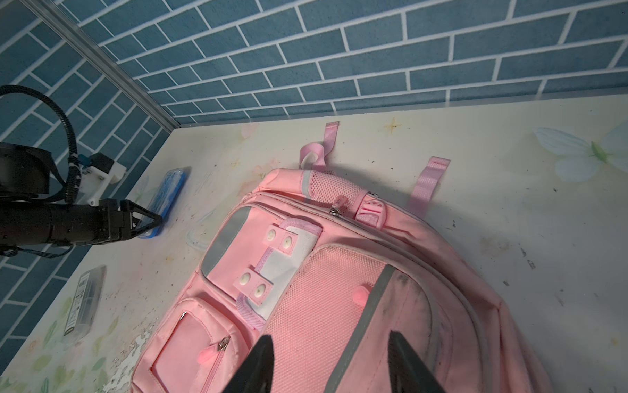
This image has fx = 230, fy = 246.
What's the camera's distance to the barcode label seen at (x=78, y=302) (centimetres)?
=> It's 46.8 cm away.
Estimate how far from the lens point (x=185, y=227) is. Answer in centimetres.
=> Roughly 48.6 cm.
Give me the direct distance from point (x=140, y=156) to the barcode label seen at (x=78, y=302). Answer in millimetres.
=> My estimate is 395 mm.
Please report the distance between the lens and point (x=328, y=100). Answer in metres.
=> 0.501 m or so.
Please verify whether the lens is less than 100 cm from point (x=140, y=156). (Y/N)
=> Y
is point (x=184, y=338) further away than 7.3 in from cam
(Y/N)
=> Y
